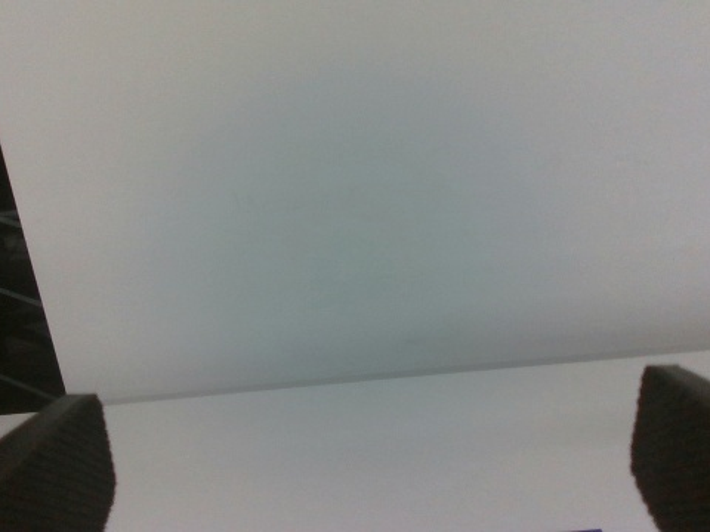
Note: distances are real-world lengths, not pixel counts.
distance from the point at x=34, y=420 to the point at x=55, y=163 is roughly 542 millimetres
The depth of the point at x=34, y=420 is 103 millimetres.
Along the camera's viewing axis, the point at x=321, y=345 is 659 millimetres out.
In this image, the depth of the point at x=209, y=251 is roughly 622 millimetres.
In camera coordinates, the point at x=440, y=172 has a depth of 610 millimetres.
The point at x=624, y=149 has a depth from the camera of 612 millimetres.
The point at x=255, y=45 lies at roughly 565 millimetres from the camera.
